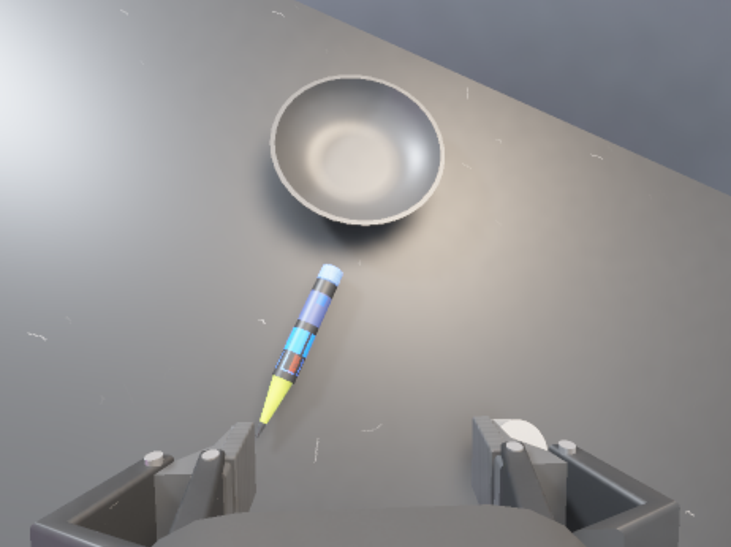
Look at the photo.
The marker at column 301, row 340 lies roughly 0.12 metres from the fingertips.
The off-center distance of pixel column 556, row 267 from the gripper centerline is 0.14 metres right.
The distance from the fingertips to the bowl at column 356, row 149 is 0.22 metres.
Pixel column 556, row 267 lies ahead of the gripper tips, along the gripper axis, by 0.17 metres.
For the jaws to point directly at pixel column 372, row 87, the camera frame direction is up.
